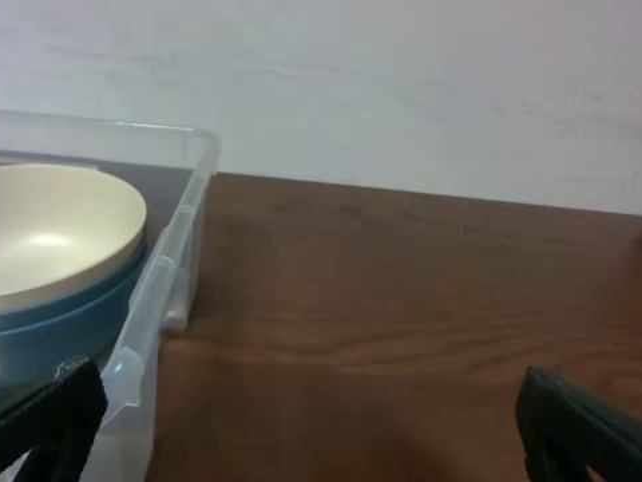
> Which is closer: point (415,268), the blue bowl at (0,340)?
the blue bowl at (0,340)
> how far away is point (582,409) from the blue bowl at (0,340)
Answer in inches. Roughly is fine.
10 in
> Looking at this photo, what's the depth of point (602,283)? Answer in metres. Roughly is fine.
0.48 m
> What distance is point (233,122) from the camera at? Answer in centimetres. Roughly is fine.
56 cm
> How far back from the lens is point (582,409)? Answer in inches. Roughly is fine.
3 in
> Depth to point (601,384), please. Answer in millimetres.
347 mm
